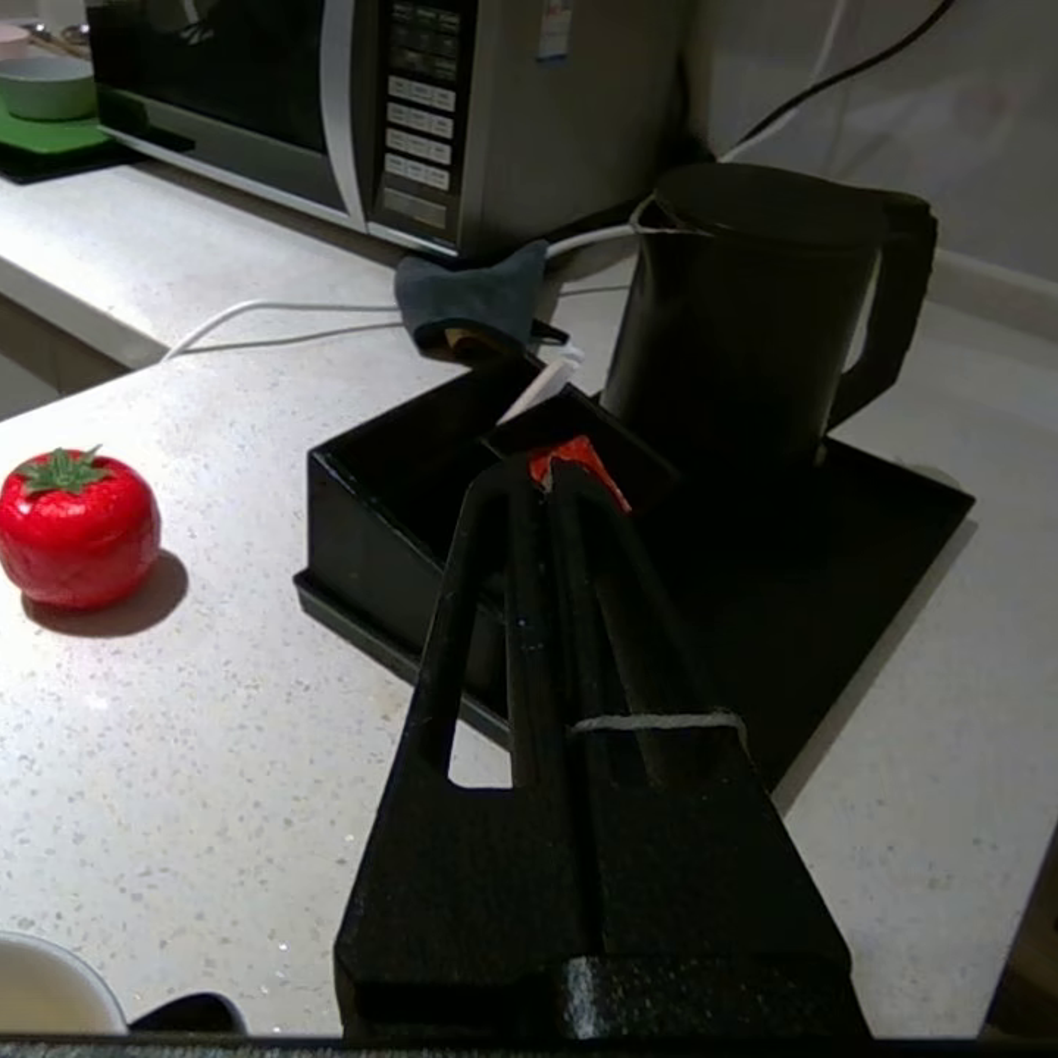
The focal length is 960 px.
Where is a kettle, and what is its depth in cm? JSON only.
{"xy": [766, 240], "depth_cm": 44.7}
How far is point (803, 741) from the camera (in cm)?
43.7
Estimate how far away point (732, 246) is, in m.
0.452
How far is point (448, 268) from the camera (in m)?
0.781
